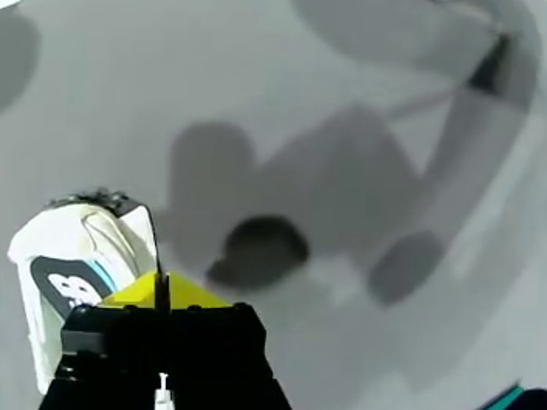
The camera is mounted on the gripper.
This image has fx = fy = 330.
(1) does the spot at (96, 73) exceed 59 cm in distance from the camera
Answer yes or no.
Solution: no
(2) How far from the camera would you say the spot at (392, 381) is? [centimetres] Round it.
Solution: 31 cm
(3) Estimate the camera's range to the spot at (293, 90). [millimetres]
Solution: 287 mm
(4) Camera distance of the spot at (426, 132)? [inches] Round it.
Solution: 12 in
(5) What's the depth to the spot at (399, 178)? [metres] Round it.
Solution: 0.30 m
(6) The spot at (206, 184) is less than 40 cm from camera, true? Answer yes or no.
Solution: yes
